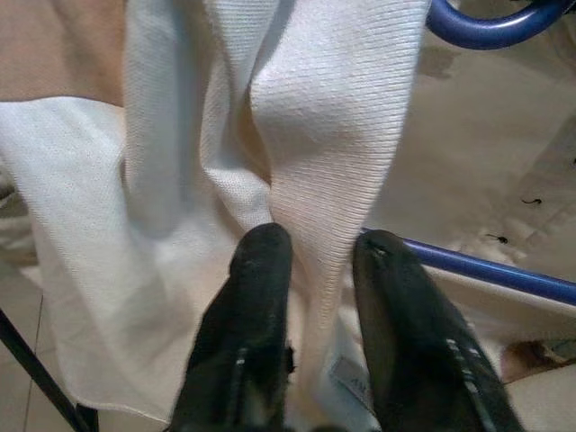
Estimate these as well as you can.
| range to the spot at pixel x=291, y=192 | 10.5 cm |
| lens-to-white shirt near x=333, y=108 distance | 8.3 cm |
| lens-to-spot at pixel x=474, y=360 distance | 6.0 cm |
| the spot at pixel x=336, y=211 distance to camera | 9.5 cm |
